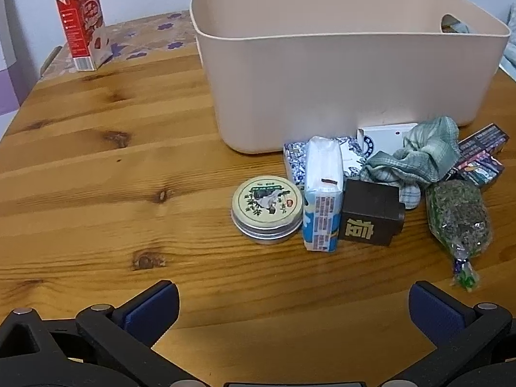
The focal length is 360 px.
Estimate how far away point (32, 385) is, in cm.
5.1
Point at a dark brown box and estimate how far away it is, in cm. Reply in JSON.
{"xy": [370, 218], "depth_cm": 23.6}
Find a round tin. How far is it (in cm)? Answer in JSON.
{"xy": [267, 209], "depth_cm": 24.9}
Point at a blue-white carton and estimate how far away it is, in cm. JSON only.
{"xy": [322, 196], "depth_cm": 20.6}
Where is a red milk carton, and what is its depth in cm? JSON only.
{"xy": [83, 25], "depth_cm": 39.3}
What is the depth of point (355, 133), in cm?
30.5
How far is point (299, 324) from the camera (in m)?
0.21
